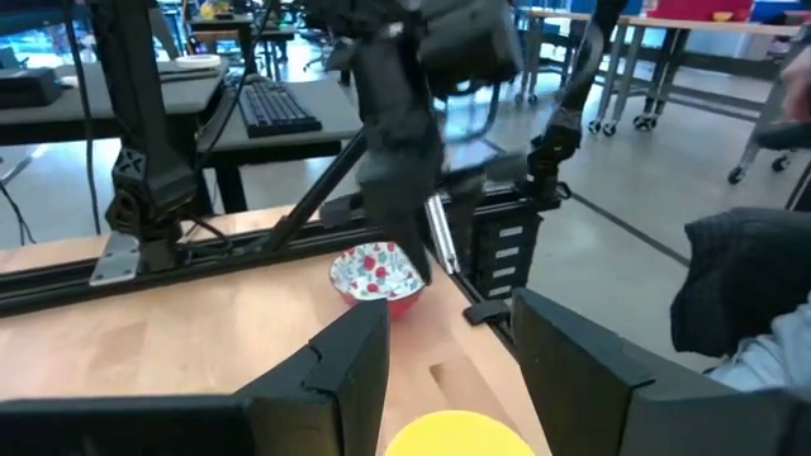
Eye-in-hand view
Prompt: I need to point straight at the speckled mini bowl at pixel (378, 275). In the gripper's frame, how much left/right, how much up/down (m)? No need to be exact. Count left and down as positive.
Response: +0.05, +0.18

